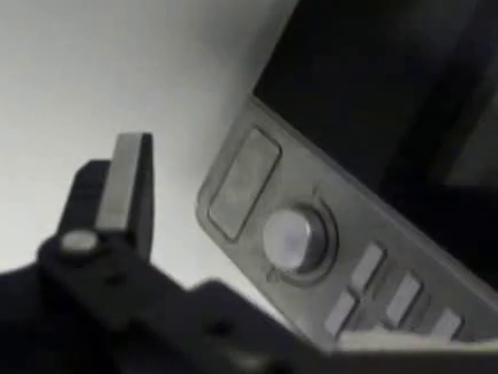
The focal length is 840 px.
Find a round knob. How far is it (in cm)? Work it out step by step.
Location: (294, 236)
Edges: (295, 207), (295, 274)
Span in pixels = 274 - 207 = 67 px
Actual span ≈ 3.2 cm
Depth = focal length × actual span / span in pixels = 840 × 3.2 / 67 = 40.1 cm
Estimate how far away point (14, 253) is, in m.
0.439
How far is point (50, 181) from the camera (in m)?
0.429
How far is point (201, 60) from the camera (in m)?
0.453
